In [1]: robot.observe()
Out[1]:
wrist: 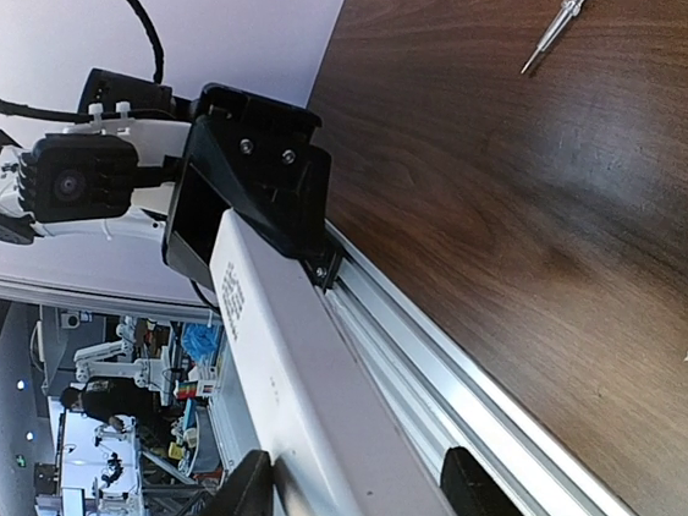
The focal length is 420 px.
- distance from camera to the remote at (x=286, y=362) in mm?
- roughly 96mm
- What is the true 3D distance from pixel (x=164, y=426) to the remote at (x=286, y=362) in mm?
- roughly 3845mm
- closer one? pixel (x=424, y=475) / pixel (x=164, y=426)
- pixel (x=424, y=475)
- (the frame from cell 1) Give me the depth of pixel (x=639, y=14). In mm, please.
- roughly 179mm
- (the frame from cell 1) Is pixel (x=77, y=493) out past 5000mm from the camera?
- nope
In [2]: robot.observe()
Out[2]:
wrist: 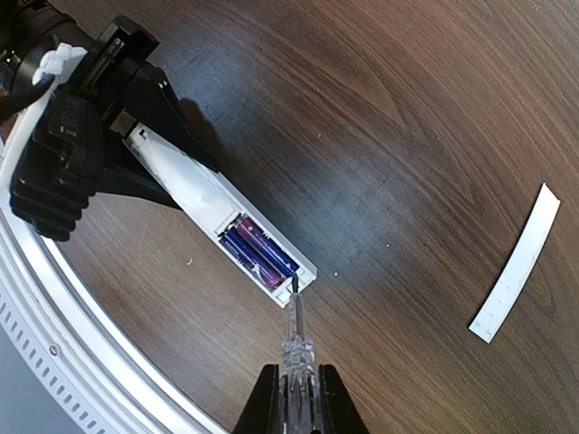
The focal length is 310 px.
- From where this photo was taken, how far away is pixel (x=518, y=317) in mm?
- roughly 214mm
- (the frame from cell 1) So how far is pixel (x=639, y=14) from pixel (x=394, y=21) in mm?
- roughly 301mm
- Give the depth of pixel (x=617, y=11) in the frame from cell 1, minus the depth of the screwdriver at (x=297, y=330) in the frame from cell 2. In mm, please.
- 80mm
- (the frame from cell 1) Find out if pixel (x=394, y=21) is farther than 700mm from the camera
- nope
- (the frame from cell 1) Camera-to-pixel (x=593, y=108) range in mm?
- roughly 213mm
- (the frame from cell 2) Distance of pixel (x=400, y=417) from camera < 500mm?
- yep
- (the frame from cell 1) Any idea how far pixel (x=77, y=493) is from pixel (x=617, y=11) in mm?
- roughly 4014mm
